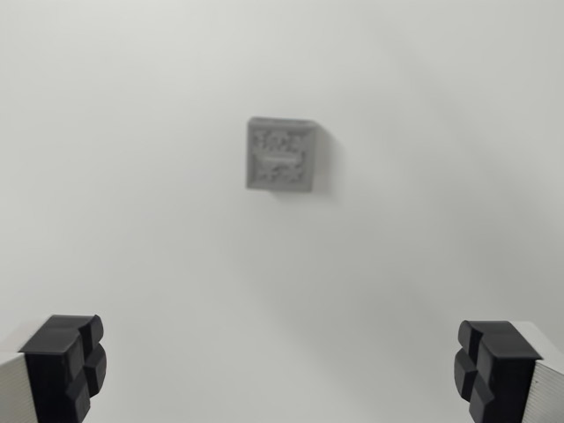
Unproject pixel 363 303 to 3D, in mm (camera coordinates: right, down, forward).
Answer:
(73, 90, 443)

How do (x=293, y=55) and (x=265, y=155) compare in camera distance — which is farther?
(x=293, y=55)

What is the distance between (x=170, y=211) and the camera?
416mm

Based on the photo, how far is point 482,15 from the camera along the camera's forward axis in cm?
37.1

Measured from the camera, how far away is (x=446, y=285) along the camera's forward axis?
438 millimetres

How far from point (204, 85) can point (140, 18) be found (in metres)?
0.072

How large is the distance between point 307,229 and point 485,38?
0.223 metres

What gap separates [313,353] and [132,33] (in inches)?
13.47

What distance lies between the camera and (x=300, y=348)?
455 mm

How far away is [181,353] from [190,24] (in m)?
0.312

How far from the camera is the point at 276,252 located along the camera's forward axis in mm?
428

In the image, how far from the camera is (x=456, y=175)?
1.340 ft

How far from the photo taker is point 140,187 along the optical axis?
1.343 ft

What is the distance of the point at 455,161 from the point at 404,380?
0.231m

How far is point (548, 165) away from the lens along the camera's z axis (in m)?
0.406

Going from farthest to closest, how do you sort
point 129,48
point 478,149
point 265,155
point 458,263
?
point 458,263, point 478,149, point 129,48, point 265,155

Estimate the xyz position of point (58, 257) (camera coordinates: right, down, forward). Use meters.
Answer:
(-0.219, 0.043, 0.426)

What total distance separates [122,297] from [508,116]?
0.395 metres

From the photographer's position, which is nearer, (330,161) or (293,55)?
(293,55)

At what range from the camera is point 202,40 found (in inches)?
14.79

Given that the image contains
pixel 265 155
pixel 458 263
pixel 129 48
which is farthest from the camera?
pixel 458 263

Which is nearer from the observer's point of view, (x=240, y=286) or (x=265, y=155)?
(x=265, y=155)

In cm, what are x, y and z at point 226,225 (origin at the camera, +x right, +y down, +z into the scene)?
(-5.9, 1.2, 42.0)
